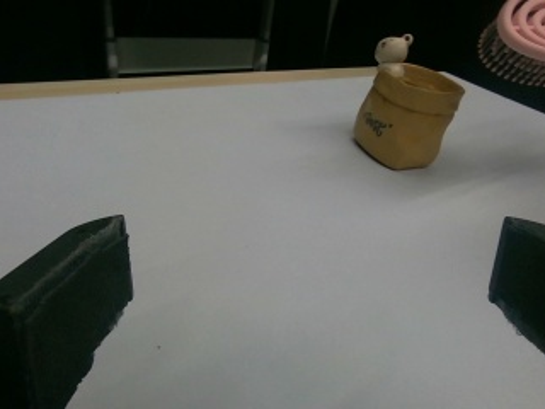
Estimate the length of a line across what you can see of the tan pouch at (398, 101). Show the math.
Physical size ≈ 7.5 cm
Edges: (370, 89), (448, 123)
Size in pixels = √((448 - 370)² + (123 - 89)²) = 85 px
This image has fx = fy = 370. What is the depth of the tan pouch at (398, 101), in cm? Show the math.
Distance from the camera = focal length × physical size / size in pixels = 370 × 7.5 / 85 = 32.6 cm
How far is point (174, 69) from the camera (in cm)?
172.6
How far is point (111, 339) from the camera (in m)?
0.172
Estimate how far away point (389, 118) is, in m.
0.324
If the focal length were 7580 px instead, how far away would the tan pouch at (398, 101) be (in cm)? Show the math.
Distance from the camera = focal length × physical size / size in pixels = 7580 × 7.5 / 85 = 668.8 cm
